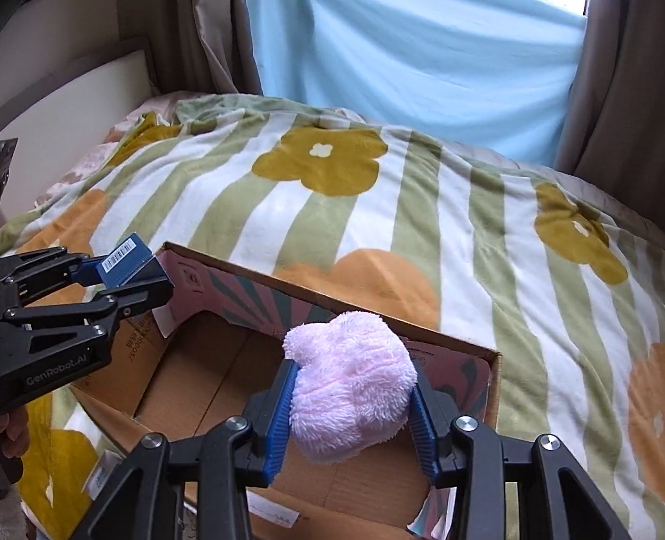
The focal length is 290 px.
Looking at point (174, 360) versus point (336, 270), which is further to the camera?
point (336, 270)

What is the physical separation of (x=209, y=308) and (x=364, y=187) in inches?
12.03

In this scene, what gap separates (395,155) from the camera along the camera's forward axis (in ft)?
1.75

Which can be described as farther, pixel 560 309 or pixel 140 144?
pixel 140 144

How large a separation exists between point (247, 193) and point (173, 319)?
23.3 centimetres

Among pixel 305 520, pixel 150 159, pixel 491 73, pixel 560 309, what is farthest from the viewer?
pixel 491 73

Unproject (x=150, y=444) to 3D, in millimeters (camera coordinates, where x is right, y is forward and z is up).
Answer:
(-54, 60, -48)

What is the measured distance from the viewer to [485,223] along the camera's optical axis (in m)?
0.44

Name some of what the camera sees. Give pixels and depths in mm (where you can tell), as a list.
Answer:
- headboard (65, 100)
- fluffy pink plush (353, 389): 96 mm
- light blue cloth (419, 58): 680 mm
- blue box (124, 259): 187 mm

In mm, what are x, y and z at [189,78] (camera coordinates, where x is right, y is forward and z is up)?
(-476, 715, 640)

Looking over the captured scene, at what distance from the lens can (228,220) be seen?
0.39 m

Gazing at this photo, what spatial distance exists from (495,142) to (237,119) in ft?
2.60

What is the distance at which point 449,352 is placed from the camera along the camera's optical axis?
0.19 metres

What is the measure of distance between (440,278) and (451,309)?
1.89 inches

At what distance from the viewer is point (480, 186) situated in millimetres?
508

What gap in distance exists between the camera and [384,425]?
91mm

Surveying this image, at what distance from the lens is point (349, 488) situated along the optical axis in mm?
188

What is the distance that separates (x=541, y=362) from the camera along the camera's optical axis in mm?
256
